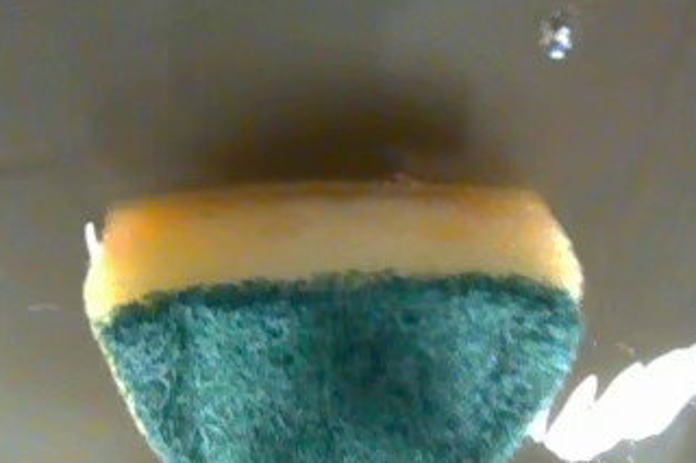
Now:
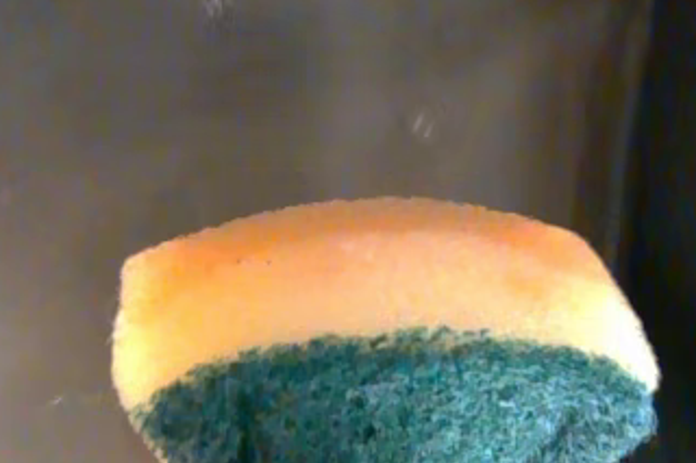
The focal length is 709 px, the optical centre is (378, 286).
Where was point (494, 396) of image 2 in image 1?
moved
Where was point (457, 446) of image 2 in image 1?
moved
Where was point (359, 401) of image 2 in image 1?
moved
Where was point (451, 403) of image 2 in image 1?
moved
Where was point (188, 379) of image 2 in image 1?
moved
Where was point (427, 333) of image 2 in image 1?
moved
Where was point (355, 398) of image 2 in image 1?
moved
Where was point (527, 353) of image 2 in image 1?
moved
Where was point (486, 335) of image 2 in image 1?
moved
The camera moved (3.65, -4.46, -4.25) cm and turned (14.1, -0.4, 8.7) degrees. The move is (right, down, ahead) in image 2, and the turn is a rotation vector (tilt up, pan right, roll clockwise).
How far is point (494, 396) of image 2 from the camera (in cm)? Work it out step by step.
In image 1: it moved, so can't triangulate
Depth ≈ 7.0 cm
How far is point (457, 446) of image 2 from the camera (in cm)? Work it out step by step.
In image 1: it moved, so can't triangulate
Depth ≈ 7.2 cm
